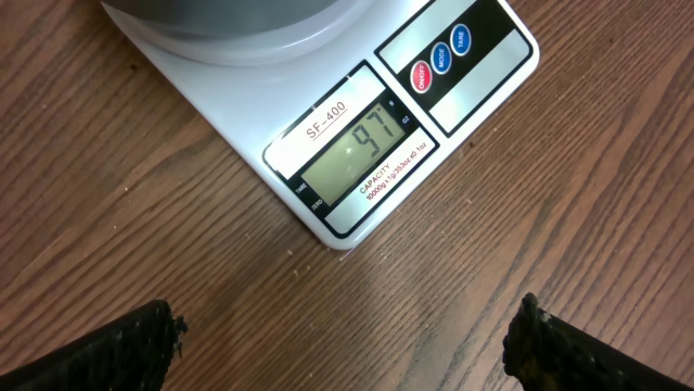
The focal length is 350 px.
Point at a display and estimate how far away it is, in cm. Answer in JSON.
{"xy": [367, 140], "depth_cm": 16.8}
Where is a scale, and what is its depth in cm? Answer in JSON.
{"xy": [345, 97], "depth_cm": 16.6}
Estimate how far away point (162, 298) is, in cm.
17.1
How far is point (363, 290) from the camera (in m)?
0.180
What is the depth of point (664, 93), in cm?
20.3
